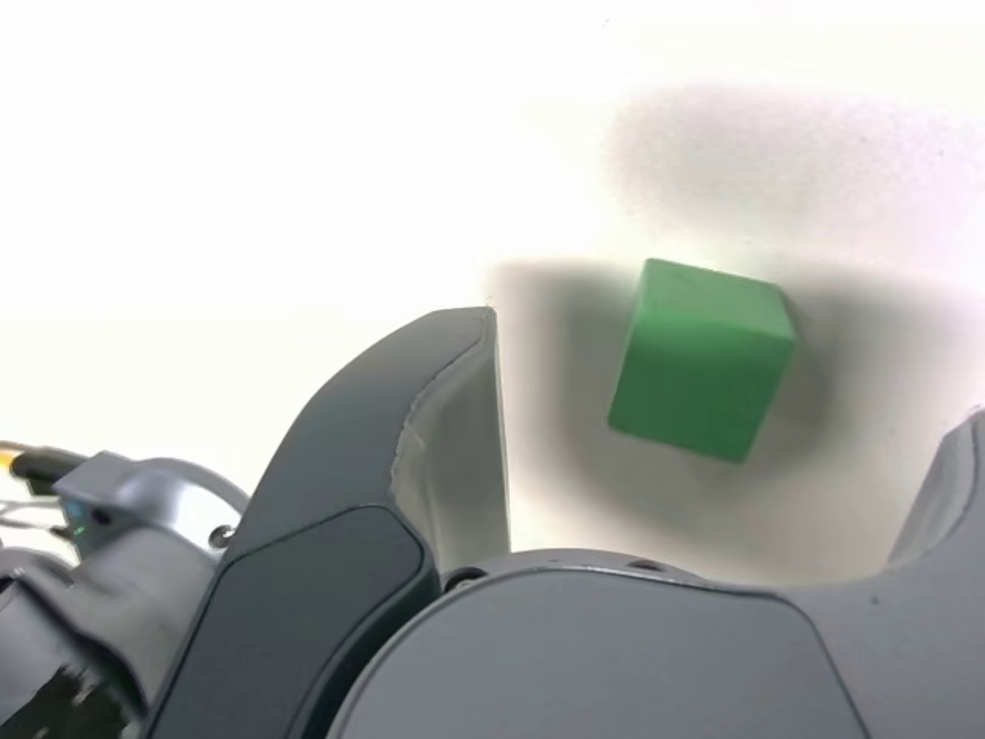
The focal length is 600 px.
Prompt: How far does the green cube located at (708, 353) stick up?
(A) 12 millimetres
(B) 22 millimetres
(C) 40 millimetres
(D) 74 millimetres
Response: C

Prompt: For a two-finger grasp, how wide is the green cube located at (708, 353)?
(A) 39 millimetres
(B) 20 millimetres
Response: A

